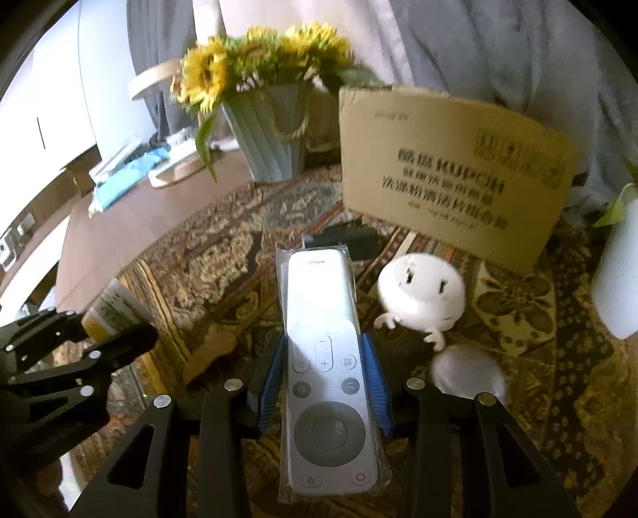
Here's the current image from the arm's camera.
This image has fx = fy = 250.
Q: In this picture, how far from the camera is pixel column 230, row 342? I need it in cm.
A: Around 16.2 centimeters.
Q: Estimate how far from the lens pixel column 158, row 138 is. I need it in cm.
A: Around 76.8 centimeters.
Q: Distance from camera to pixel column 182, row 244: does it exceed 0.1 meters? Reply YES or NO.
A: YES.
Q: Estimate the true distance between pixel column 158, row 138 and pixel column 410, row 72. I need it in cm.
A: Around 101.9 centimeters.
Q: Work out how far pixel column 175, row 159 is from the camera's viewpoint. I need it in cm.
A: Around 44.8 centimeters.
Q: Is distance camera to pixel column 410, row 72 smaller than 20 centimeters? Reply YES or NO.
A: NO.
